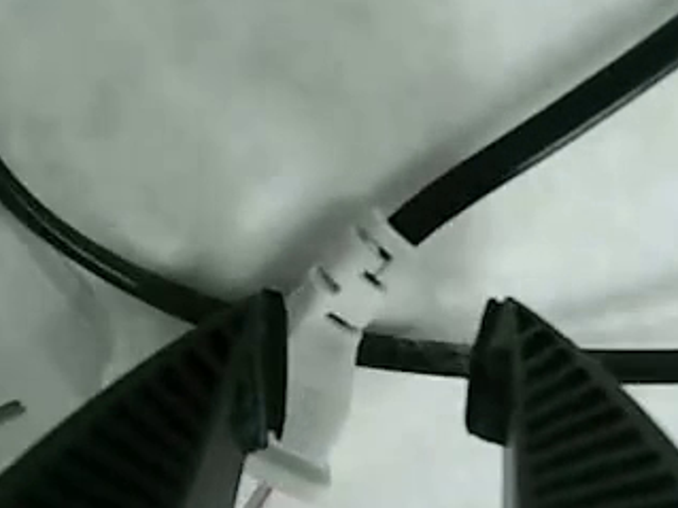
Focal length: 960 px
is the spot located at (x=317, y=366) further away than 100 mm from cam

Yes.

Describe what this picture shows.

Two dark, ridged gripper fingers are on either side of a view of a white slotted fitting on a black cord, with black cable running across a pale surface.

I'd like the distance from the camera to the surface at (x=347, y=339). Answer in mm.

It's about 132 mm away.

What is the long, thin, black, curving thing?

a black cable

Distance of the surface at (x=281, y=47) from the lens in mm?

It's about 114 mm away.

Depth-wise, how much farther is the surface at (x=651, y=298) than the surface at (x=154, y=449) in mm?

The surface at (x=651, y=298) sits 29 mm further back.

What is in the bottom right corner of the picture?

It is a dark, ridged gripper finger.

